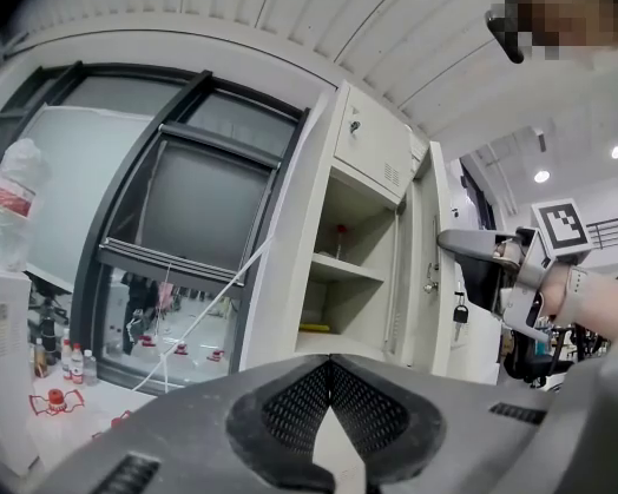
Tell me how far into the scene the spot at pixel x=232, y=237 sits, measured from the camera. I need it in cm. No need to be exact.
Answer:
108 centimetres
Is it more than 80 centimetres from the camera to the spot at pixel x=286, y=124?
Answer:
yes
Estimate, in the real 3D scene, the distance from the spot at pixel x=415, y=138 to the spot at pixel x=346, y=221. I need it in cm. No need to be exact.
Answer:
52 centimetres
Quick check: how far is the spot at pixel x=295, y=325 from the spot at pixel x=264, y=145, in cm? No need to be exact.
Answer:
147 centimetres
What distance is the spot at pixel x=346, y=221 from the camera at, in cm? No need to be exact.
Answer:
71 centimetres
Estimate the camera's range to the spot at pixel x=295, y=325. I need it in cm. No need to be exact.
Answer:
31 centimetres
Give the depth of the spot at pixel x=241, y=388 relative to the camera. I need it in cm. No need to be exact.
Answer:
6 centimetres
